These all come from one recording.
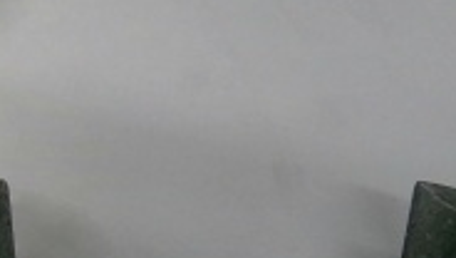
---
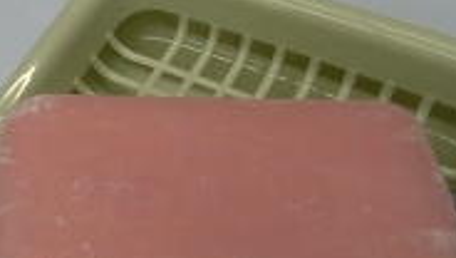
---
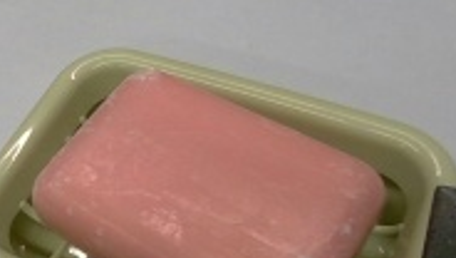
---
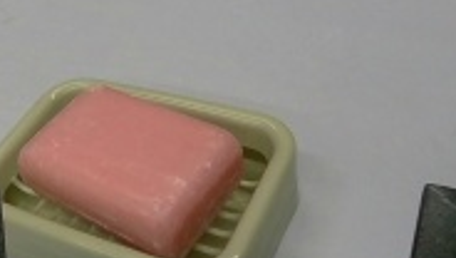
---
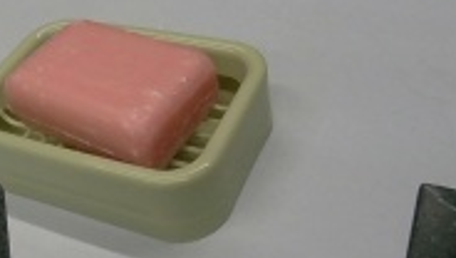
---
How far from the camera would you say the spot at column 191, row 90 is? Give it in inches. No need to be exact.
Somewhere near 8 inches.
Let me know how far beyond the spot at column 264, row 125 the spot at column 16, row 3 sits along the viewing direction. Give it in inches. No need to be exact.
The gap is 4 inches.
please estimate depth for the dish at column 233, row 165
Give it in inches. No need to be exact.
It's 8 inches away.
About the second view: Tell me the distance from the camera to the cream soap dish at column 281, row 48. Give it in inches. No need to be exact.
The camera is 6 inches from the cream soap dish at column 281, row 48.
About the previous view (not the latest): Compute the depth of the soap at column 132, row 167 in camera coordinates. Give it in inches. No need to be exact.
About 8 inches.
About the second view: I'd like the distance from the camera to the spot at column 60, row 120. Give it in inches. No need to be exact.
Roughly 3 inches from the viewpoint.
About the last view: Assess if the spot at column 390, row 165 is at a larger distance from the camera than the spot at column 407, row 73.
no
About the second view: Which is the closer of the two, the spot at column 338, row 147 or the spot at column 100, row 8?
It looks like the spot at column 338, row 147 is nearer.
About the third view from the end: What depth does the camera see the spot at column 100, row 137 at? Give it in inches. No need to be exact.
I'd say 5 inches.
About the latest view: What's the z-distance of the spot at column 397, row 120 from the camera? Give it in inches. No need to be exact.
Maybe 10 inches.
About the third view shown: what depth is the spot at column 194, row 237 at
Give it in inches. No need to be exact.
Roughly 5 inches.
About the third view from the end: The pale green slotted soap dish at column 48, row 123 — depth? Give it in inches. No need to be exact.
6 inches, roughly.
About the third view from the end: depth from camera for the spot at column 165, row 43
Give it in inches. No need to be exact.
The camera is 9 inches from the spot at column 165, row 43.
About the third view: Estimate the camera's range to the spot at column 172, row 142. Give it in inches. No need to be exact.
I'd say 5 inches.
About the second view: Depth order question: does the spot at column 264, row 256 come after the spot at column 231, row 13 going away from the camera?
no
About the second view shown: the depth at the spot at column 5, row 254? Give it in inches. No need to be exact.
It's roughly 3 inches from the lens.
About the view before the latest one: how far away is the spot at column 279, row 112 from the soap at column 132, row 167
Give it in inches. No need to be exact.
The distance is about 4 inches.
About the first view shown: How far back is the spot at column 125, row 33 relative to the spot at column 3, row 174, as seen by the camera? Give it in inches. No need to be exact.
I'd say 1 inch.
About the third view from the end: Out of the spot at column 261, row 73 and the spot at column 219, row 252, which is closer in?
Pretty sure it's the spot at column 219, row 252.
